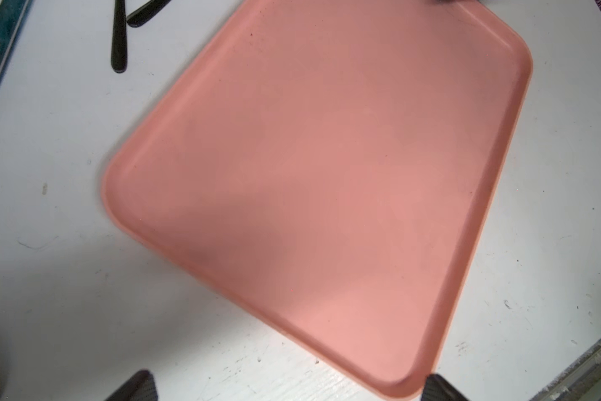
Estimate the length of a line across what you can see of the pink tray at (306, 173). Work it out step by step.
Physical size ≈ 27.8 cm
Opposite edges: (200, 53), (479, 231)
Apparent size = √((479 - 200)² + (231 - 53)²) = 331 px
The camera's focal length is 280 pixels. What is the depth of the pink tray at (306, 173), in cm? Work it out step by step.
Distance = focal length × physical size / apparent size = 280 × 27.8 / 331 = 23.5 cm
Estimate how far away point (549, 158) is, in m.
0.30
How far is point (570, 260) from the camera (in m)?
0.28
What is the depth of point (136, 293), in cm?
18.3
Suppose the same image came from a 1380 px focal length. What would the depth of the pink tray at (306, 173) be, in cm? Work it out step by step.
Distance = focal length × physical size / apparent size = 1380 × 27.8 / 331 = 115.9 cm
